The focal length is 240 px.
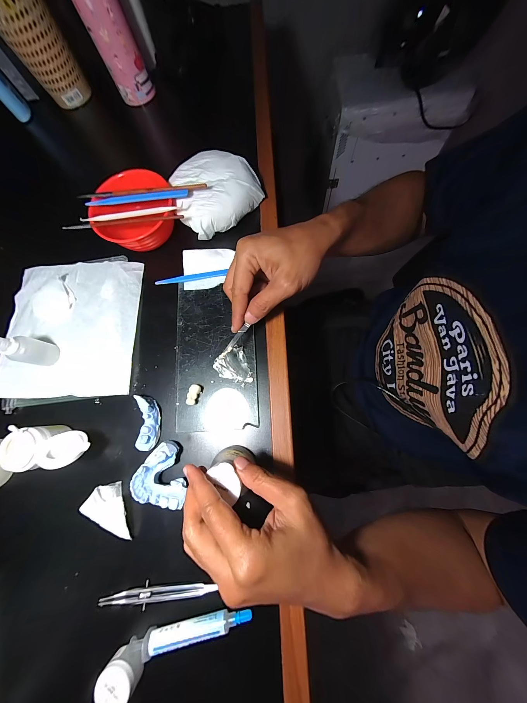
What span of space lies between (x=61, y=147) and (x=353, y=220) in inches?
24.95

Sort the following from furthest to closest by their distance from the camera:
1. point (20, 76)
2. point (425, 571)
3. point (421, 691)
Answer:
point (421, 691), point (20, 76), point (425, 571)

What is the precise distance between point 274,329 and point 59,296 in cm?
29.9

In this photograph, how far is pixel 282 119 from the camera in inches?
32.03

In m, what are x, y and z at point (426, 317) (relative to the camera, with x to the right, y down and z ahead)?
(0.205, -0.043, 0.300)

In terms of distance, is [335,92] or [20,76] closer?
[20,76]

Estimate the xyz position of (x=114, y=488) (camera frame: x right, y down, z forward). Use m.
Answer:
(-0.167, 0.154, 0.268)

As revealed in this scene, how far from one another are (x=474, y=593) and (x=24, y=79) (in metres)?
0.976

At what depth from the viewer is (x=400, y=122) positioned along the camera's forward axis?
761 millimetres

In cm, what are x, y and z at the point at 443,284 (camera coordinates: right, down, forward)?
(20.3, -7.5, 27.0)

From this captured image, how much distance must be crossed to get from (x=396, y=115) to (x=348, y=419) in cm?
94.1

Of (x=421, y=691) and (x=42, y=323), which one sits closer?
(x=42, y=323)

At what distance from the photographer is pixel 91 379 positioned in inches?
11.99

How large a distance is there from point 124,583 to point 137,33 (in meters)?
0.781

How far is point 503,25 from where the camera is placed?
61.6 cm

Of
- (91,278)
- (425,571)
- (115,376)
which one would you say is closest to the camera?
(425,571)

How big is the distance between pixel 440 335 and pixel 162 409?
13.59 inches

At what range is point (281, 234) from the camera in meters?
0.239

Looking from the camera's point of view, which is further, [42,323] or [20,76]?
[20,76]

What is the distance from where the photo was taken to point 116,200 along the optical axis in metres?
0.312

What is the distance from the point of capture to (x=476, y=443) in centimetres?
22.9

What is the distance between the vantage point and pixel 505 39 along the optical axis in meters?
0.643

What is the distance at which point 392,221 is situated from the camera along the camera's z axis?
1.025 ft
